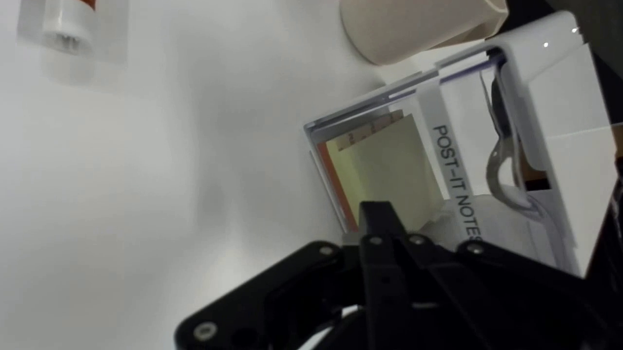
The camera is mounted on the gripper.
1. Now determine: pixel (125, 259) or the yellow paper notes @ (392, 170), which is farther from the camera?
The yellow paper notes @ (392, 170)
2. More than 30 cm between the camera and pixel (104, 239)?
No
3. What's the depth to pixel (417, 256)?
~12 cm
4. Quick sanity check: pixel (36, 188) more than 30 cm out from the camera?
No
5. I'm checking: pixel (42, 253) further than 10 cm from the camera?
Yes
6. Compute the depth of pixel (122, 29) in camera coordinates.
~18 cm
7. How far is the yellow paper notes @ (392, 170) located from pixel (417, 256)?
~13 cm
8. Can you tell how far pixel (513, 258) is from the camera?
~11 cm
